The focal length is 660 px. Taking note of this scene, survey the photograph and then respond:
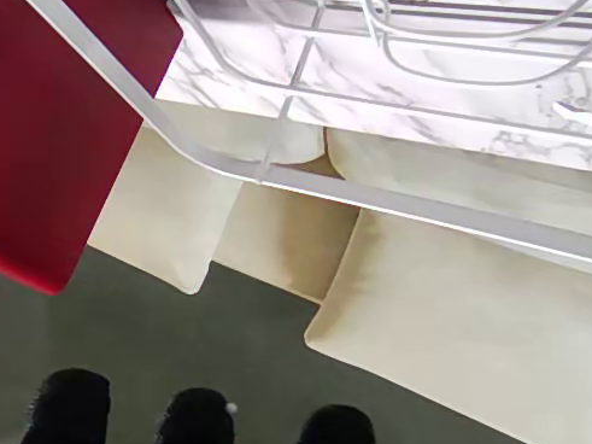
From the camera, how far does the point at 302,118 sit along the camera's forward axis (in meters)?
0.499

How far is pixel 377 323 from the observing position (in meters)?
0.595

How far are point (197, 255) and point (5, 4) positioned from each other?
39.2 cm

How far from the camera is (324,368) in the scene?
0.605 meters

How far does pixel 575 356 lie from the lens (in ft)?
1.794

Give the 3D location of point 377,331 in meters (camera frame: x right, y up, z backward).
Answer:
(0.069, -0.096, -0.593)

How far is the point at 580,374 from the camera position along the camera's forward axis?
542mm

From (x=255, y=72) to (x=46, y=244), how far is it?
0.631 ft

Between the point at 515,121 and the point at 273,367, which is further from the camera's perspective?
the point at 273,367

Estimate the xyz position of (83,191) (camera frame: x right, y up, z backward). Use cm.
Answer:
(-11.8, 1.8, -36.1)

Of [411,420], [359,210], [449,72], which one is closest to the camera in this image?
[449,72]

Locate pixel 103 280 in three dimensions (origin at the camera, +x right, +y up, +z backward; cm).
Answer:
(-20.4, -6.0, -68.1)

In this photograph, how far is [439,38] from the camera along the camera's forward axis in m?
0.362

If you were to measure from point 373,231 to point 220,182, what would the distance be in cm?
16.0

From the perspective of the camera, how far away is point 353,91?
0.439m

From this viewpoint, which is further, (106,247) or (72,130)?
(106,247)

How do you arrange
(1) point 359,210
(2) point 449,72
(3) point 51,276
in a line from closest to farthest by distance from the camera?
1. (3) point 51,276
2. (2) point 449,72
3. (1) point 359,210

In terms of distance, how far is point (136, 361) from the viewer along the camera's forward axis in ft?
2.093

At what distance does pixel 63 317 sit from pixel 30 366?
0.208 ft

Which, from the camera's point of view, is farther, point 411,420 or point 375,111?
point 411,420

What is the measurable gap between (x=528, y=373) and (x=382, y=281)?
135 millimetres

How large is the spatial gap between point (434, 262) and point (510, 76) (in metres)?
0.249

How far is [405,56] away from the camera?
1.277 feet
